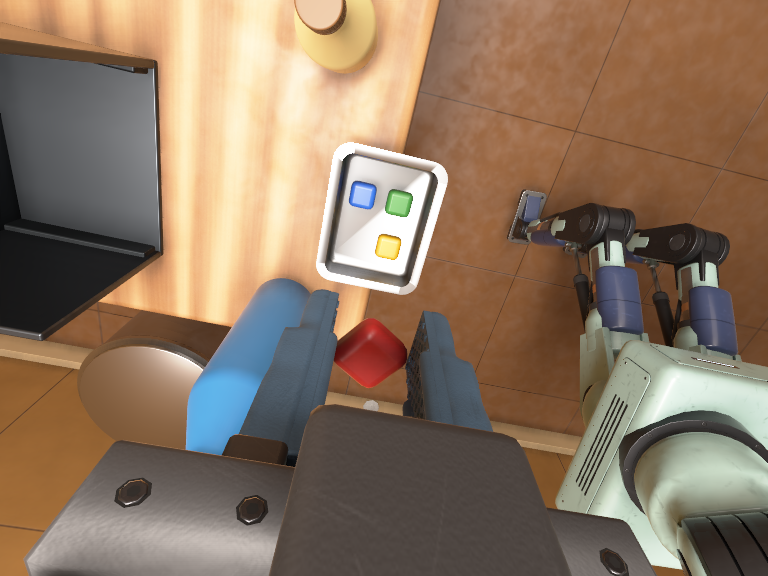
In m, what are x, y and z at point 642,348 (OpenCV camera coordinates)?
(0.339, 0.079, 0.510)

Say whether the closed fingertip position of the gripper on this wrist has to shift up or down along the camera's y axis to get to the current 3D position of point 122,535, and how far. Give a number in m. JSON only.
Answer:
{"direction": "down", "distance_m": 0.017}

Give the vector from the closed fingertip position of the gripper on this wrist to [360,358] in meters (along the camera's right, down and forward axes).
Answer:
(-0.005, 0.010, -0.010)

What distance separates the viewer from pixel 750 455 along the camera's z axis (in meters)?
0.41

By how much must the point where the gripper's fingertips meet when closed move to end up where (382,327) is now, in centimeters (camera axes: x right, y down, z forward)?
(0.3, -0.2, -0.9)

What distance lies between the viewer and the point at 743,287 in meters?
1.28

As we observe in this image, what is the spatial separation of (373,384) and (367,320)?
0.03m

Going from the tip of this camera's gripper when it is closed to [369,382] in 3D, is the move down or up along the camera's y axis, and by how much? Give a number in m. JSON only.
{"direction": "down", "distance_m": 0.020}

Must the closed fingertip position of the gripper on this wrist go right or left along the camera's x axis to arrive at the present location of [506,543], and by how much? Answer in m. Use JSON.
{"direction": "right", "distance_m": 0.017}

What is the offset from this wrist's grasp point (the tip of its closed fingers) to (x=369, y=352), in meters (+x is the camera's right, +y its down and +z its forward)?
(-0.001, 0.007, -0.011)

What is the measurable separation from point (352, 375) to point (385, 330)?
0.073ft

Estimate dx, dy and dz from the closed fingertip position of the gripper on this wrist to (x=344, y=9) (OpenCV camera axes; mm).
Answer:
(-17, -166, 51)

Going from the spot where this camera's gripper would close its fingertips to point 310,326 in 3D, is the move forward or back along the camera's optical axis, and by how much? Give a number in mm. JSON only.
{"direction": "back", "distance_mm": 33}

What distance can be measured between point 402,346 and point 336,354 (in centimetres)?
2.6

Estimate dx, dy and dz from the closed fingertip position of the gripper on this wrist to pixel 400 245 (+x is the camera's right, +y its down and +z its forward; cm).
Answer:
(2.0, -5.9, 22.6)

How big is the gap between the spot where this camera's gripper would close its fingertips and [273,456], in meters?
0.08

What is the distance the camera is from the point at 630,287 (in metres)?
0.69

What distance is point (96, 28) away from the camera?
12.50 inches

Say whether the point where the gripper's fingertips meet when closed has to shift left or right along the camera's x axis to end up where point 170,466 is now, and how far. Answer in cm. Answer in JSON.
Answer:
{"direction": "left", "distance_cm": 3.1}

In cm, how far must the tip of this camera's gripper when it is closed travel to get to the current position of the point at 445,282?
114.5
